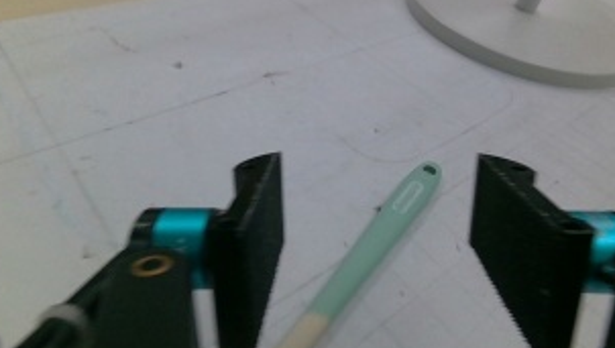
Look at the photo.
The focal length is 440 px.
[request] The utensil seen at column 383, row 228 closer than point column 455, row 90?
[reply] Yes.
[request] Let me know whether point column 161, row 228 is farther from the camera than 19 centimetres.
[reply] No.
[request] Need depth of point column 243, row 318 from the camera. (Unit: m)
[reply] 0.08 metres.
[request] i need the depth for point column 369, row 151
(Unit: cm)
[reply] 24 centimetres.
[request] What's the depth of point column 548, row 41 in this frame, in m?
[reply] 0.33 metres.
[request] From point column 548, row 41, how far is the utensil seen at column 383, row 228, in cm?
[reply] 24 centimetres.
